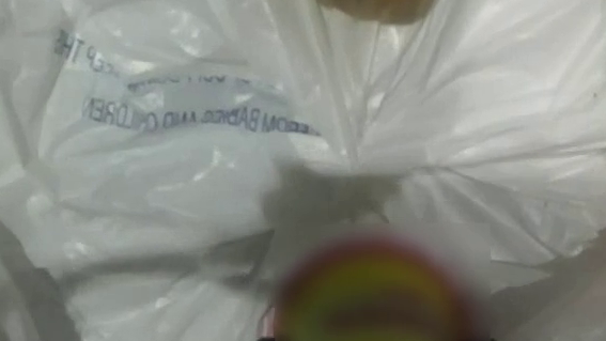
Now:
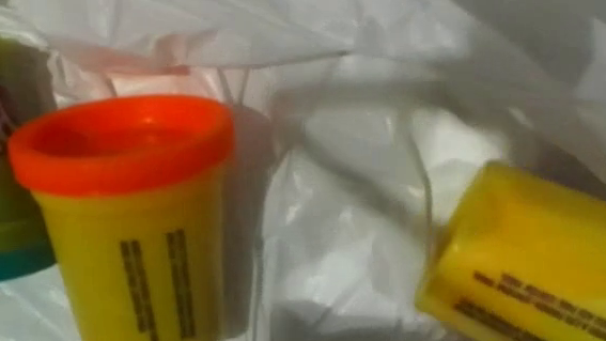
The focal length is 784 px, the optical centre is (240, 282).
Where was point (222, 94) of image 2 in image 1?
out of view
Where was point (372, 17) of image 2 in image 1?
out of view
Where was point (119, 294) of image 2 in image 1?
out of view
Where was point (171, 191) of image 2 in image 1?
out of view
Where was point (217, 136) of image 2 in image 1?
out of view
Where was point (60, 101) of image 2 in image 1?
out of view
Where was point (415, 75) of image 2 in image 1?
out of view
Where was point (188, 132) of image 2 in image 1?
out of view
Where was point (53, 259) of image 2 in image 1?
out of view
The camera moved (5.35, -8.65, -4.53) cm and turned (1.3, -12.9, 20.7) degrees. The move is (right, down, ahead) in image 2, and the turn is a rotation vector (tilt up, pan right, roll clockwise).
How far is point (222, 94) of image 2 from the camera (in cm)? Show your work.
Match in image 1: out of view, so can't triangulate
Depth by eye: about 19.0 cm
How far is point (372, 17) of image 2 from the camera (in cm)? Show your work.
Match in image 1: out of view, so can't triangulate
Depth by eye: about 16.4 cm
